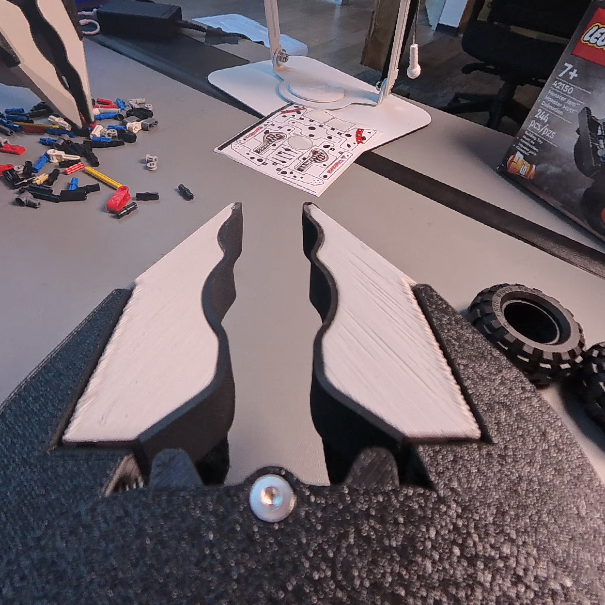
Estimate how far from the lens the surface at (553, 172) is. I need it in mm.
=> 317mm
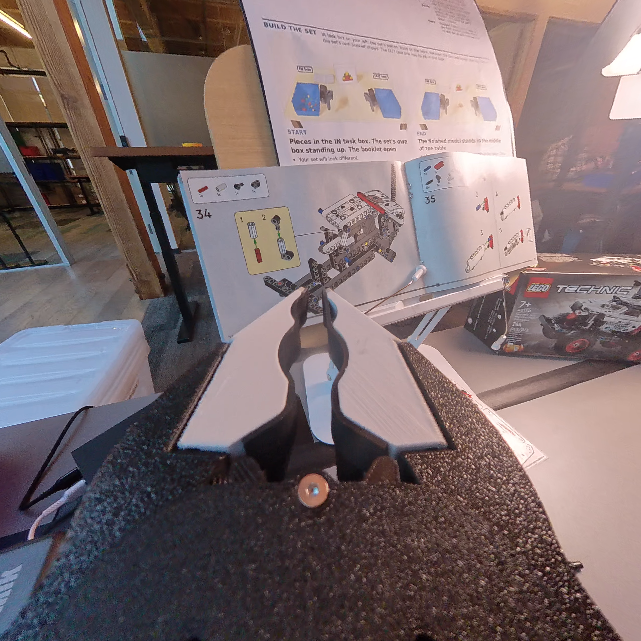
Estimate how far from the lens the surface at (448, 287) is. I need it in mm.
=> 263mm
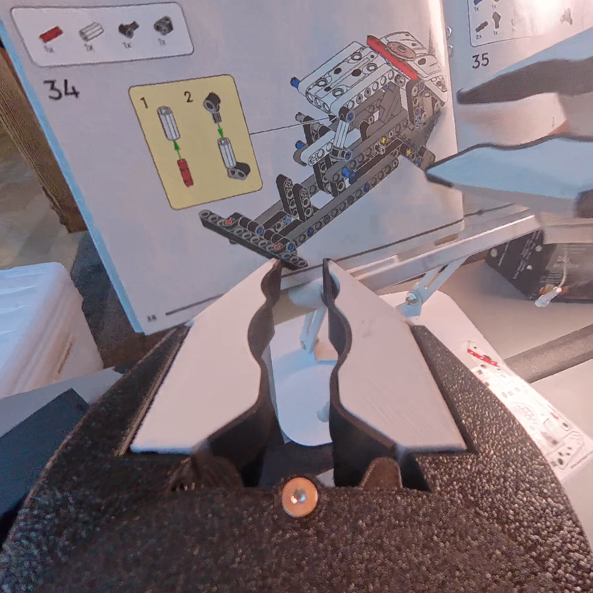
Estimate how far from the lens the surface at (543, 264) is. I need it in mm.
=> 344mm
